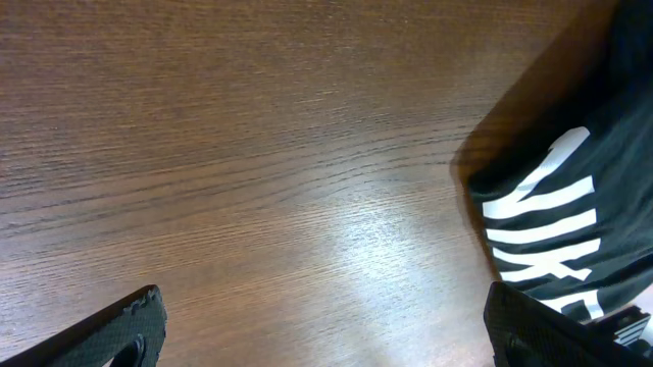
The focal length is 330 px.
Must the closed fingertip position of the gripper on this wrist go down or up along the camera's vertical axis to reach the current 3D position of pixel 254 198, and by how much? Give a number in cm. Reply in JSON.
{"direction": "up", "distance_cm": 2.5}

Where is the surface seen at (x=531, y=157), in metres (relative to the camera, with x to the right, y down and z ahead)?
(0.176, -0.023, 0.284)

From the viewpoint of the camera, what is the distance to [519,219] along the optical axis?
272 millimetres

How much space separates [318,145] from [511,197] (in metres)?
0.163

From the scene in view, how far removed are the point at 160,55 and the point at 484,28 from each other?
19.4 cm

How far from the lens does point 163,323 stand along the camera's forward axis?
9.4 cm

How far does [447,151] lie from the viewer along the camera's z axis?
0.801 feet

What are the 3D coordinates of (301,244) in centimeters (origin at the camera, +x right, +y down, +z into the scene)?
(-1.8, 4.1, 22.7)

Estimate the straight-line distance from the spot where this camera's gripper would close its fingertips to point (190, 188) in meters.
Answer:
0.119

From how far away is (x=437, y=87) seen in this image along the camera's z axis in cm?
21.8

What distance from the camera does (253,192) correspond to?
0.198 meters

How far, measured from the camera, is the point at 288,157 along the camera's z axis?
0.648ft

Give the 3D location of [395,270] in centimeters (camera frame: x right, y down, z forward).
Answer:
(5.6, 7.2, 27.6)

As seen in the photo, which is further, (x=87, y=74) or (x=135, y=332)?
(x=87, y=74)

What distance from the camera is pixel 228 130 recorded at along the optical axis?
178 mm

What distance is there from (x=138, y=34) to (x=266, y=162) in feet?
0.286

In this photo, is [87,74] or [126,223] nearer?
[87,74]

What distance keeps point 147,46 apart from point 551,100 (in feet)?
0.942

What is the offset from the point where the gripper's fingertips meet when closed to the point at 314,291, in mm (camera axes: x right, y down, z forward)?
(-9, 47, 155)

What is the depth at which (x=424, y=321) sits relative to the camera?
12.72 inches

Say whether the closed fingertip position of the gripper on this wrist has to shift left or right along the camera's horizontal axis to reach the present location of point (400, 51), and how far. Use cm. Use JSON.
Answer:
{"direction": "right", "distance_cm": 4.5}

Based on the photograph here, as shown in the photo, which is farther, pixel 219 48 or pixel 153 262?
pixel 153 262

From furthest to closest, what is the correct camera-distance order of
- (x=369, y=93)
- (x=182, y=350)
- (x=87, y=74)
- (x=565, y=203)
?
1. (x=565, y=203)
2. (x=182, y=350)
3. (x=369, y=93)
4. (x=87, y=74)

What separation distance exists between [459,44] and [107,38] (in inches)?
7.67

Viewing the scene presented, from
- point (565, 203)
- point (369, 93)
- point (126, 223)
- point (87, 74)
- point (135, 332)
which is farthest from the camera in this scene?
point (565, 203)

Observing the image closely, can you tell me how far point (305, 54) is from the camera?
0.177 m
